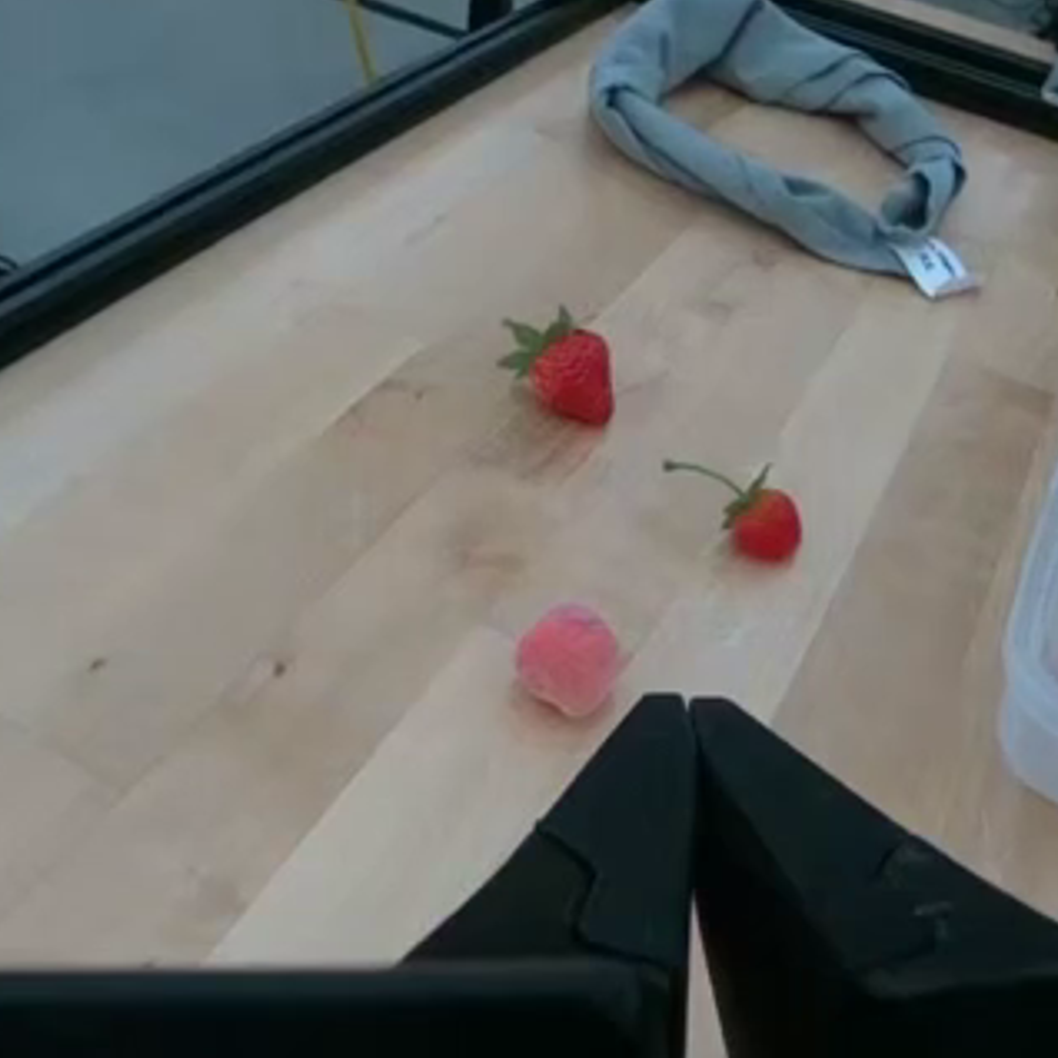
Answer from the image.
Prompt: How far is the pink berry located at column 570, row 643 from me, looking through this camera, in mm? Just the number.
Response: 314

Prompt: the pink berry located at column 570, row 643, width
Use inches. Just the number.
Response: 1.1

